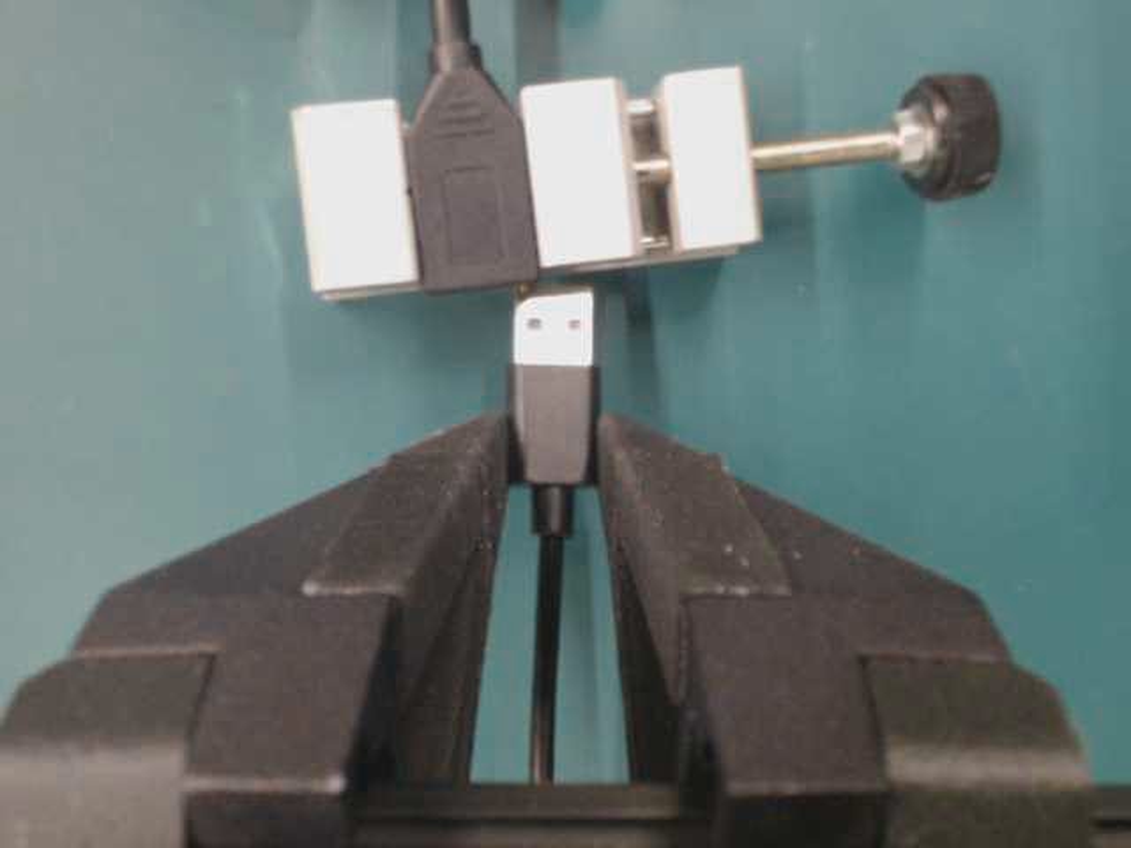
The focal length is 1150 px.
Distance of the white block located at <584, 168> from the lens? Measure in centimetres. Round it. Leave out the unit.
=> 17
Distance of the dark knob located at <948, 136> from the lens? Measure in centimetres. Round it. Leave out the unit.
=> 17
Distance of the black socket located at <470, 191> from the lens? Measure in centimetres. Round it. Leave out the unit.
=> 16
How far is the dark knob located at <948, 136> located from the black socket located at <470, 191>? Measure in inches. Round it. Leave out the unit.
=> 3
